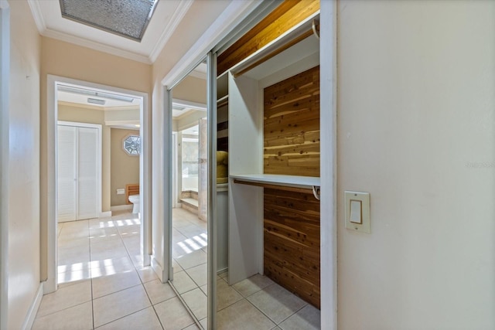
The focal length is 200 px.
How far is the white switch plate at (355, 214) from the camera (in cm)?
63.7
